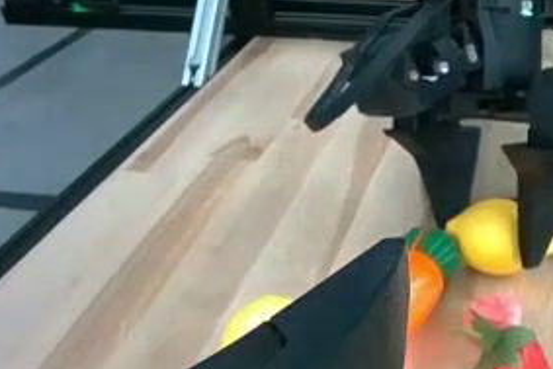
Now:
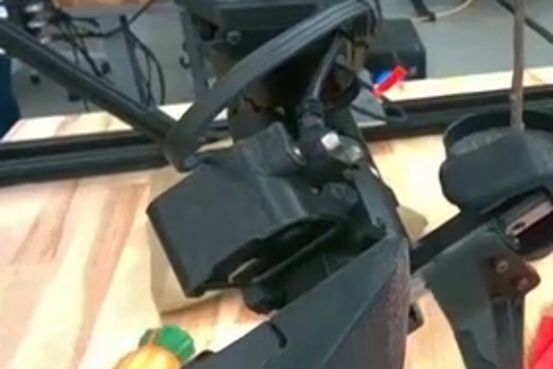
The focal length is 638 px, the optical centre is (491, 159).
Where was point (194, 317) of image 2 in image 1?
[461, 221]
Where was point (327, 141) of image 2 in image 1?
moved
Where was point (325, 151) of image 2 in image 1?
moved
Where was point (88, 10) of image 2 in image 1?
out of view
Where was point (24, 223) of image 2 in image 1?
[311, 78]
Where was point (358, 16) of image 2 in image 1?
moved
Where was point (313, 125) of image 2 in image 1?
moved
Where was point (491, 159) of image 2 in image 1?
moved
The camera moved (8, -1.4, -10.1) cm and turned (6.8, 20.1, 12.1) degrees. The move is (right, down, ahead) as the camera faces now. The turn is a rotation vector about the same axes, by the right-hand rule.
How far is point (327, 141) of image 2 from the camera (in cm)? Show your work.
Same point in image 1: it moved, so can't triangulate
Depth ≈ 22.3 cm
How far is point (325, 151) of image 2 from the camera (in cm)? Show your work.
Same point in image 1: it moved, so can't triangulate
Depth ≈ 22.3 cm
